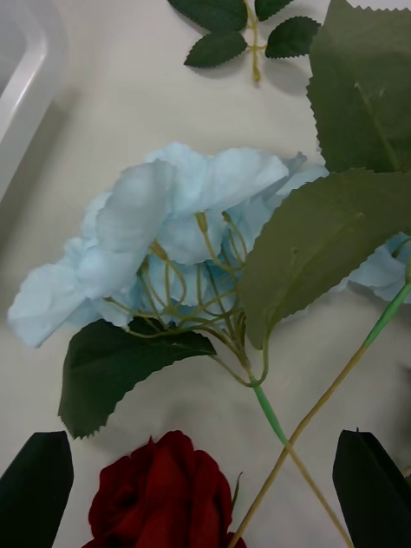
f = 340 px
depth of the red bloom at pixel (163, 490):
16 centimetres.
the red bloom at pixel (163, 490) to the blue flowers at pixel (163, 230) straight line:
12 centimetres.
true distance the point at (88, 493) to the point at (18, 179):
21 centimetres.
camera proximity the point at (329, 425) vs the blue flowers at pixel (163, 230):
The blue flowers at pixel (163, 230).
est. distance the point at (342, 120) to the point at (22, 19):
18 centimetres.
